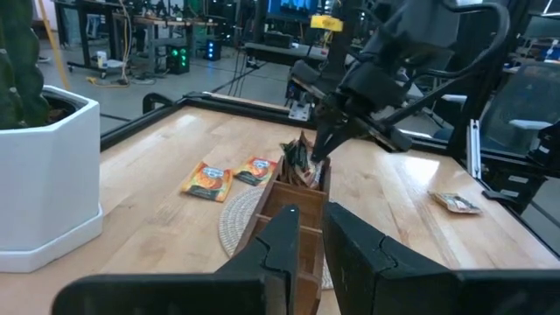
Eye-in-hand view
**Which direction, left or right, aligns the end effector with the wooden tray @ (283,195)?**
left

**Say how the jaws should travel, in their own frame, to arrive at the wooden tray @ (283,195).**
left: 1.0 cm; down: 9.5 cm; forward: 19.9 cm

